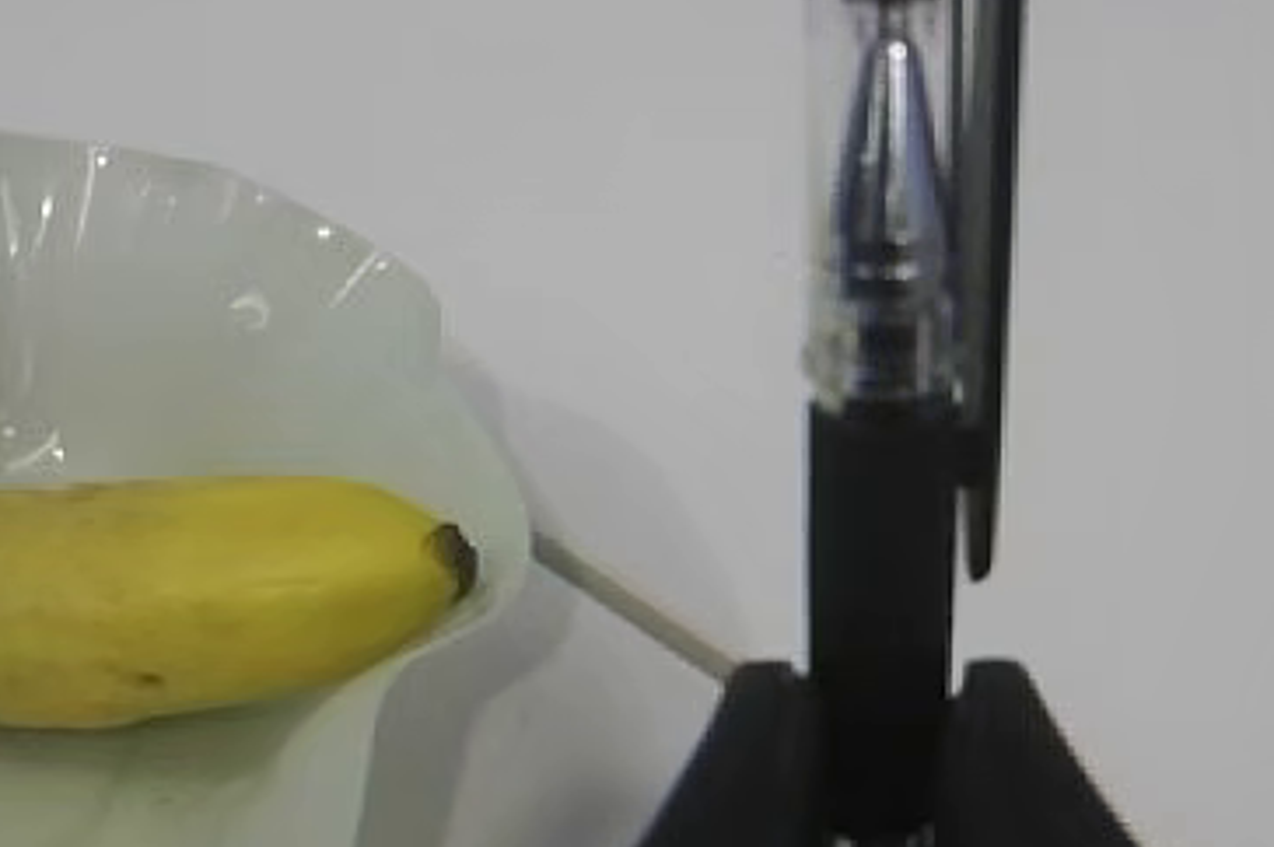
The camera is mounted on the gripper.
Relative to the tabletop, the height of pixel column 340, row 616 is 5.1 centimetres.
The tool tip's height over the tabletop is 16.2 centimetres.
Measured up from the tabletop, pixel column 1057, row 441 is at 0.0 centimetres.
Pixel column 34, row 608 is 4.3 centimetres above the tabletop.
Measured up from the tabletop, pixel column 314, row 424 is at 3.6 centimetres.
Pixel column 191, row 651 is 4.3 centimetres above the tabletop.
